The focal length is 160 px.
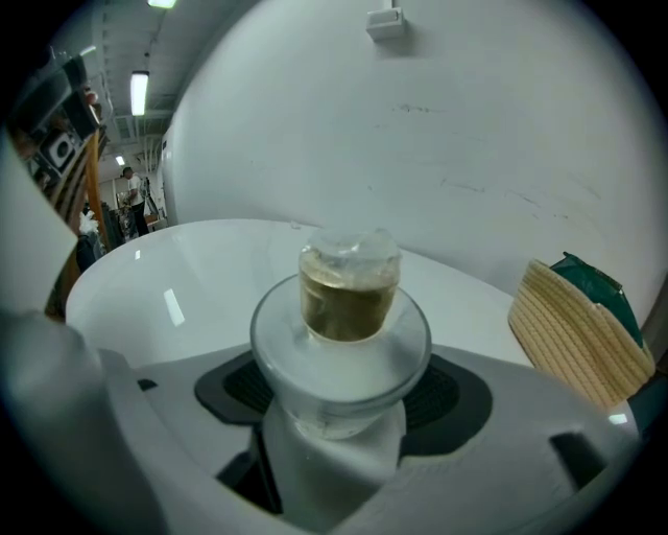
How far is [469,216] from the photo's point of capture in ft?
0.840

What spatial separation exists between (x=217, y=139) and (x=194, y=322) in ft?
3.459

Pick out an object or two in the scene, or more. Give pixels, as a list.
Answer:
- basket [580, 335]
- small container [351, 286]

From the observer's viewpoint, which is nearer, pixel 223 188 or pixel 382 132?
pixel 382 132

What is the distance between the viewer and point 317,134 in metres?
0.360

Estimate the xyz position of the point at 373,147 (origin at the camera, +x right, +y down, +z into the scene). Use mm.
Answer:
(88, -272, 309)

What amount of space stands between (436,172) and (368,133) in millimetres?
179

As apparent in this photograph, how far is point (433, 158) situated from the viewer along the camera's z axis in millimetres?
253

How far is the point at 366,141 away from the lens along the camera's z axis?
0.309m

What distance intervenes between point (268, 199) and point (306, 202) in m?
0.194

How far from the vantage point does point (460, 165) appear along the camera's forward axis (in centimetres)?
23.1

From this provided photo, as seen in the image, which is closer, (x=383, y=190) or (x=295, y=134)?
(x=383, y=190)

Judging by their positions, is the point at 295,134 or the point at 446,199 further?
the point at 295,134

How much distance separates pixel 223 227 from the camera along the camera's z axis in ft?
1.449

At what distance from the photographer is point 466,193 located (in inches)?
9.64

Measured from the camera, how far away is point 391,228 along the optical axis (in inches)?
14.00

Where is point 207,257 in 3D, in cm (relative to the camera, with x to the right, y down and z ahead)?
(-26.9, -1.7, 27.8)

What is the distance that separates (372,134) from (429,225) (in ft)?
0.808
